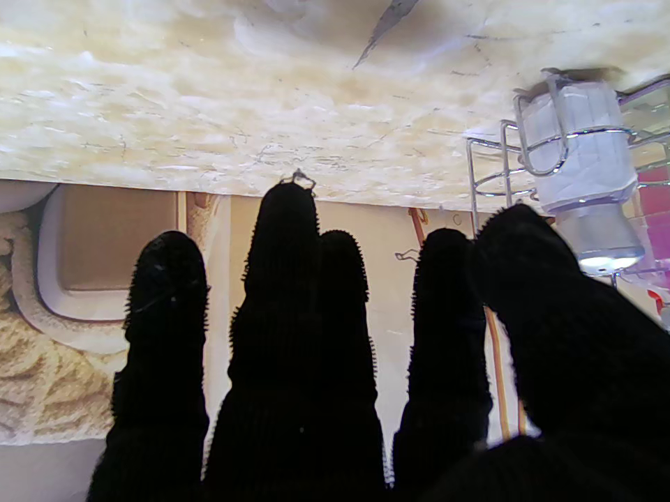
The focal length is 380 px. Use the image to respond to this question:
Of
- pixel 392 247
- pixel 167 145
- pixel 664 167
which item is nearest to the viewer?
pixel 664 167

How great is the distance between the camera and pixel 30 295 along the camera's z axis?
28.6cm

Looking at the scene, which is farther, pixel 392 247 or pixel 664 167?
pixel 392 247

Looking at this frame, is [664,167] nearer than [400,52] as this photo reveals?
No

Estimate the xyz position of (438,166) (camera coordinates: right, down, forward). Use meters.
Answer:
(0.085, -0.070, 0.308)

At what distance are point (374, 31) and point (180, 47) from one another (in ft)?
0.265

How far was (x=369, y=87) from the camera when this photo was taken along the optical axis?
0.192 meters

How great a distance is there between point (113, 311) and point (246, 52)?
0.772 ft

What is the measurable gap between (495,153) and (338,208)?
18.1 cm

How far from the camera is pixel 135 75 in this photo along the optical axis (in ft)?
0.585

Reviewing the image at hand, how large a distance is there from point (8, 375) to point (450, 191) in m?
0.392

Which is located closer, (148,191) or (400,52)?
(400,52)

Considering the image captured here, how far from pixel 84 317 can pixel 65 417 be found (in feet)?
0.232

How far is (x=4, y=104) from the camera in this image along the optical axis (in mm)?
198

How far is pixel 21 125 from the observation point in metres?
0.220

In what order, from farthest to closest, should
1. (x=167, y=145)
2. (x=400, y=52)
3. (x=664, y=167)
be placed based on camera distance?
(x=167, y=145), (x=664, y=167), (x=400, y=52)

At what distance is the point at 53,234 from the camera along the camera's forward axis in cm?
30.6

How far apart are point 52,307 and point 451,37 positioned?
1.044 ft

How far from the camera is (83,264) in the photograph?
30.7 centimetres

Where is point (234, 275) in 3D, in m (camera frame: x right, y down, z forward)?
(-0.092, 0.022, 0.353)

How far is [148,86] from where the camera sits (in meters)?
0.188

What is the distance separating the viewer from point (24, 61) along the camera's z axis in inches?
6.53

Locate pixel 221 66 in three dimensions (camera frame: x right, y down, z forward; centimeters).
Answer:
(-5.1, -8.3, 17.3)
